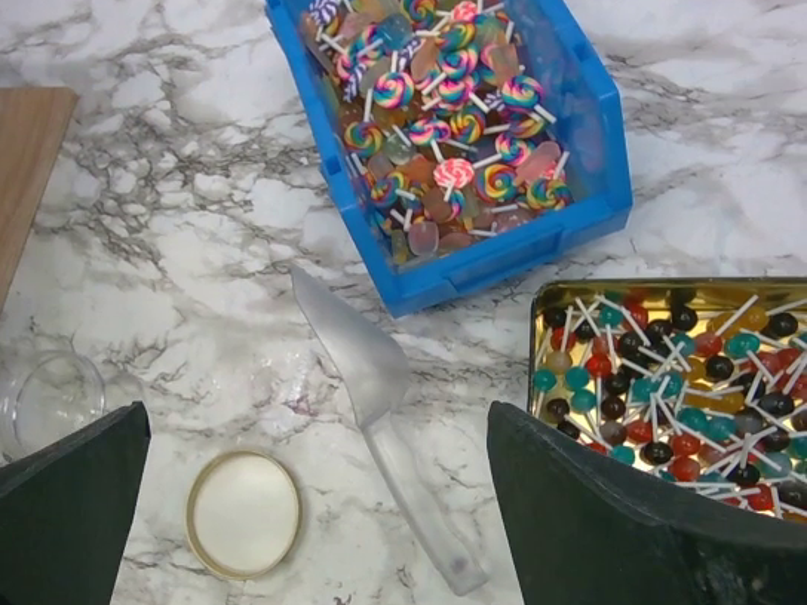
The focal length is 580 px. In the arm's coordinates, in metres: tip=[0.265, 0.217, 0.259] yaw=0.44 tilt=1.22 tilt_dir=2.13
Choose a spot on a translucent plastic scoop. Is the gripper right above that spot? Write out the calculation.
Translucent plastic scoop: pixel (370, 361)
Going straight down, the gripper lands at: (447, 491)
Offset right in the image ≈ -0.033 m
Offset up in the image ≈ 0.072 m
Image right, in the arm's axes = (cos(yaw), sin(yaw)) = (cos(0.44), sin(0.44)) = (0.905, 0.426)
Image up, in the arm's axes = (-sin(yaw), cos(yaw)) = (-0.426, 0.905)
Move = offset right × image right + offset up × image up = -0.033 × (0.905, 0.426) + 0.072 × (-0.426, 0.905) = (-0.061, 0.051) m
Goal = tip + move = (0.265, 0.217) + (-0.061, 0.051) = (0.204, 0.268) m
Distance to move = √((-0.061)² + 0.051²) = 0.080 m
Lined up (within 0.02 m)? 0.080 ≥ 0.02, so no
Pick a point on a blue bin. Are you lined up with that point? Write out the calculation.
Blue bin: pixel (580, 94)
Going straight down, the gripper lands at: (447, 491)
Offset right in the image ≈ 0.099 m
Offset up in the image ≈ 0.193 m
Image right, in the arm's axes = (cos(yaw), sin(yaw)) = (cos(0.44), sin(0.44)) = (0.905, 0.426)
Image up, in the arm's axes = (-sin(yaw), cos(yaw)) = (-0.426, 0.905)
Move = offset right × image right + offset up × image up = 0.099 × (0.905, 0.426) + 0.193 × (-0.426, 0.905) = (0.007, 0.217) m
Goal = tip + move = (0.265, 0.217) + (0.007, 0.217) = (0.272, 0.434) m
Distance to move = √(0.007² + 0.217²) = 0.217 m
Lined up (within 0.02 m)? 0.217 ≥ 0.02, so no
